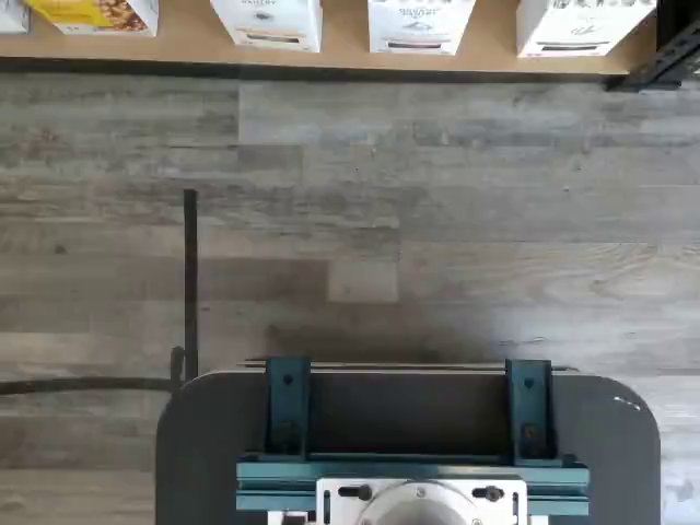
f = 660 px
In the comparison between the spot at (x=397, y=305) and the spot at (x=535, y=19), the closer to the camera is the spot at (x=535, y=19).
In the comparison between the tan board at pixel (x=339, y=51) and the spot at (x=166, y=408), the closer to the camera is the spot at (x=166, y=408).
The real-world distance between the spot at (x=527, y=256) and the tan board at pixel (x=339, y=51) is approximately 0.40 m.
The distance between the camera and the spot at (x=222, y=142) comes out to 1.00 m.
